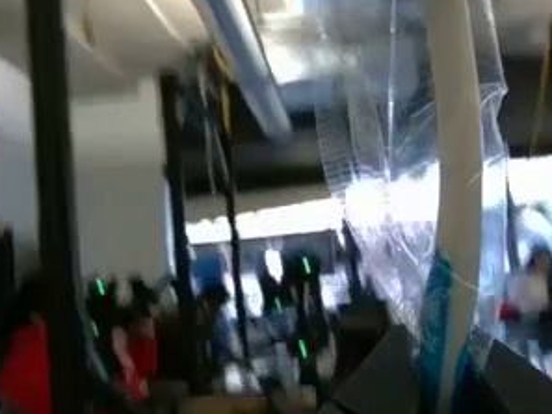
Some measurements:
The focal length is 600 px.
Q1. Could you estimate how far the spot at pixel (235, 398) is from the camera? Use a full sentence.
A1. Along the camera's viewing axis, the spot at pixel (235, 398) is 5.7 feet out.

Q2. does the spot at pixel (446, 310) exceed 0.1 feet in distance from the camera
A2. yep

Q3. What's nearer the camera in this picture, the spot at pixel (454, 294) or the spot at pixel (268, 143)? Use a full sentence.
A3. Between the spot at pixel (454, 294) and the spot at pixel (268, 143), the one closer to the camera is the spot at pixel (454, 294).

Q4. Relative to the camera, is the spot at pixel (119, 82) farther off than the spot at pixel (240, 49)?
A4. yep

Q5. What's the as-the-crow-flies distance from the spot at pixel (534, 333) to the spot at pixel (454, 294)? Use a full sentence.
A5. The Euclidean distance from the spot at pixel (534, 333) to the spot at pixel (454, 294) measures 13.0 feet.

